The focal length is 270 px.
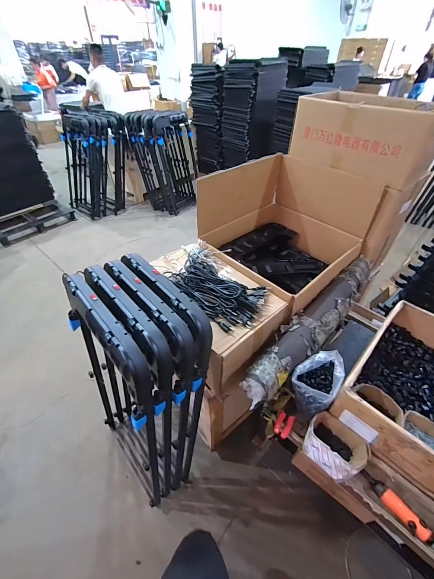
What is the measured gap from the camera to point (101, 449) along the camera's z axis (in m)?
1.408

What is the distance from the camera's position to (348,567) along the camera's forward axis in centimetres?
109.6

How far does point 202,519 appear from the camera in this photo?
121.4 cm

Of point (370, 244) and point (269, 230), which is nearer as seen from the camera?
point (370, 244)

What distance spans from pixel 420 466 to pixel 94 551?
136.3cm

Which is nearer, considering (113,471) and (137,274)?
(137,274)

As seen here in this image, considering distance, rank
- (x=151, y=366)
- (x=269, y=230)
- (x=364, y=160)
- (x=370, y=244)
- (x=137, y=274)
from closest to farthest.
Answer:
1. (x=151, y=366)
2. (x=137, y=274)
3. (x=364, y=160)
4. (x=370, y=244)
5. (x=269, y=230)

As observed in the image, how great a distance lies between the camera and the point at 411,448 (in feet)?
2.275

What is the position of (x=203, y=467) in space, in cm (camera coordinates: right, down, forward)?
(-6.7, 89.9, 134.7)

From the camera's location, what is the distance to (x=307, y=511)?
1234 millimetres

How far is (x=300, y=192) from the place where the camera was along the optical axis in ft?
4.476

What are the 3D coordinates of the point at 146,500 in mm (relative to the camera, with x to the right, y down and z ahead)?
(-335, 1008, 1269)

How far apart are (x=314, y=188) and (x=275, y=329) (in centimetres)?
78.2

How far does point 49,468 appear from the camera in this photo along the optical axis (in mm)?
1350

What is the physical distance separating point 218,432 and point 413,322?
939 millimetres

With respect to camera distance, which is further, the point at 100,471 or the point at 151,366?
the point at 100,471

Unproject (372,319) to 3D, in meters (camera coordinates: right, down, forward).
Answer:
(0.715, 0.138, 1.220)

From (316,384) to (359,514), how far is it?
66.3 centimetres

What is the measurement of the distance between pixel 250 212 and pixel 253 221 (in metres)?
0.058

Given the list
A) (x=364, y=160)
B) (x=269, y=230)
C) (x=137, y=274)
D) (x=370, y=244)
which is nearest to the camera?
(x=137, y=274)

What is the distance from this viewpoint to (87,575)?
3.670 ft

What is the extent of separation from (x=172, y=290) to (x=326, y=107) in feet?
3.269

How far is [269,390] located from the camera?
804 mm
